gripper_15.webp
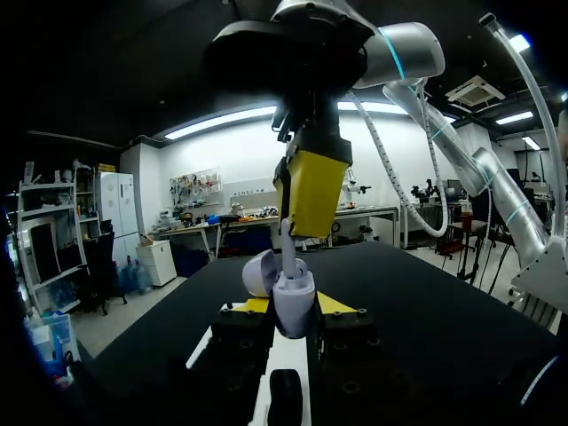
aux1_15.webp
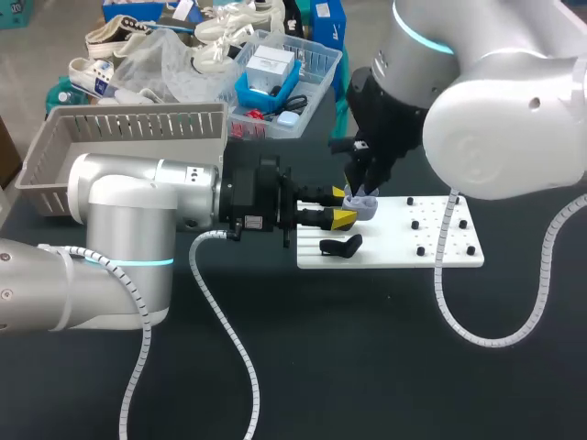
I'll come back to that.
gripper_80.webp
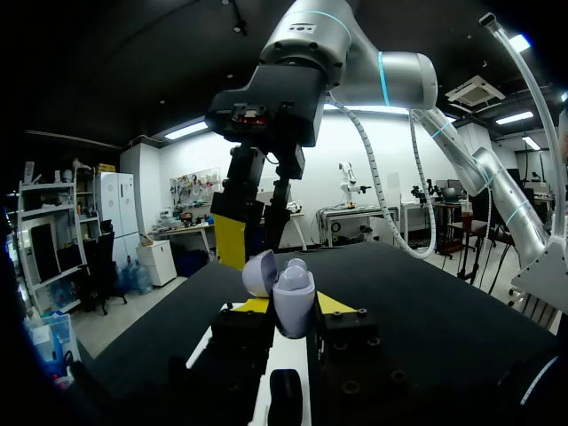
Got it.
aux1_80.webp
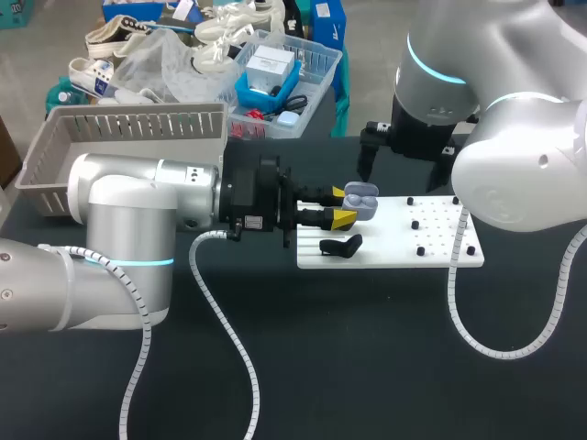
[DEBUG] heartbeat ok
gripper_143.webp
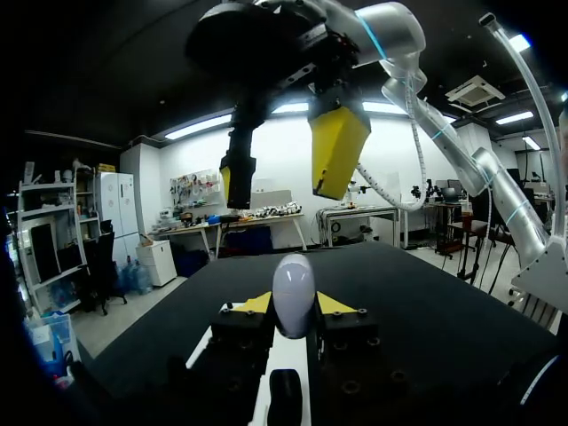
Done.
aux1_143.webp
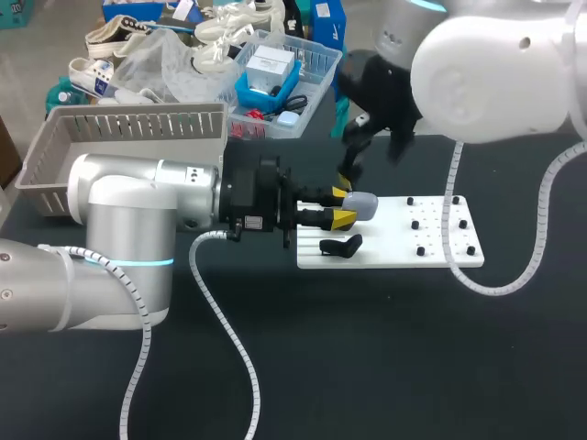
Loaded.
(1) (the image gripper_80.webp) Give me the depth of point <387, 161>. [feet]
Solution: 9.8 feet
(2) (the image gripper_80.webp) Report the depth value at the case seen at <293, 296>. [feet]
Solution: 0.3 feet
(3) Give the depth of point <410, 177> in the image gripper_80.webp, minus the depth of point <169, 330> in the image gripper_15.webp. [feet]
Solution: 9.0 feet
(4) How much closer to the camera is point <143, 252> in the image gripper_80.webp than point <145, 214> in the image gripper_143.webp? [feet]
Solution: 2.2 feet
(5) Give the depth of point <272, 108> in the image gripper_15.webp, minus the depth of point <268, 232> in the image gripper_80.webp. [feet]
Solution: 7.4 feet
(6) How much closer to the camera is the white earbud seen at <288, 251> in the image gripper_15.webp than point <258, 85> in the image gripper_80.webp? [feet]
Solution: 0.1 feet
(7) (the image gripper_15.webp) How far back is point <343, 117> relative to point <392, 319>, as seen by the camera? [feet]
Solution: 8.9 feet
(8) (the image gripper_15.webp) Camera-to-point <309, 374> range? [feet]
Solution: 0.5 feet
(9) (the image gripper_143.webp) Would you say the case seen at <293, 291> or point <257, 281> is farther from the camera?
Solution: point <257, 281>
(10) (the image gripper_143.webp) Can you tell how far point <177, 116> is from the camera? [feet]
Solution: 8.2 feet
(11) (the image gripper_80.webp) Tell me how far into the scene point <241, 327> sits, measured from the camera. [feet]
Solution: 0.2 feet
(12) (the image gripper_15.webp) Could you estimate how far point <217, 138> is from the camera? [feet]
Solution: 9.9 feet
